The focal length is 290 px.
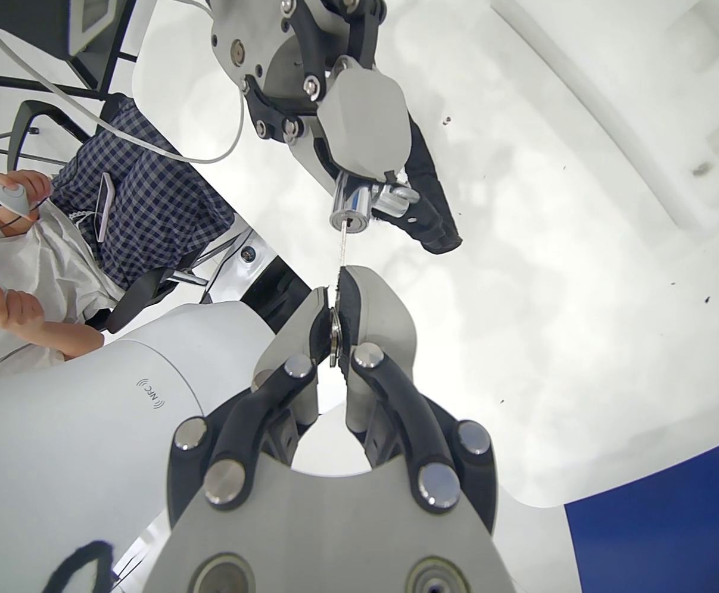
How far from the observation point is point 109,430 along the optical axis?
25.6 centimetres

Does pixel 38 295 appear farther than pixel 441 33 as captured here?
Yes

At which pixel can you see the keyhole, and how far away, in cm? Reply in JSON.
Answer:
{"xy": [348, 223], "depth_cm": 14.2}

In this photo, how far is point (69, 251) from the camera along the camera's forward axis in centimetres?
59.1

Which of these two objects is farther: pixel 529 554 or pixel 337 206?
pixel 529 554

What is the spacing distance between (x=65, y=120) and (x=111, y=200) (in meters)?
0.33

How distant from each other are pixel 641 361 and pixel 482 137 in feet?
1.09

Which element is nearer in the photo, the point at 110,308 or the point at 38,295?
the point at 38,295

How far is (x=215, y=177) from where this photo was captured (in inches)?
17.38

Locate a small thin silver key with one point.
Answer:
(344, 246)

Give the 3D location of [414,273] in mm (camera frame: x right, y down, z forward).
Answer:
(73, -31, 396)

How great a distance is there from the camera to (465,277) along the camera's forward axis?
0.38m

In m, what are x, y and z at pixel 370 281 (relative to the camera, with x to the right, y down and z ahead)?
(0.003, -0.005, 0.108)

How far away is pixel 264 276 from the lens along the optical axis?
31.76 inches

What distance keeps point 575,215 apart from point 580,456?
1.142 ft

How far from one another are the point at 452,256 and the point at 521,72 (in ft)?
0.69

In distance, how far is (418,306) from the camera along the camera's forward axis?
410 millimetres

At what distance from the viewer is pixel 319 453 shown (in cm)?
158.4

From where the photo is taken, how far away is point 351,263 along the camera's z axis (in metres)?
0.42
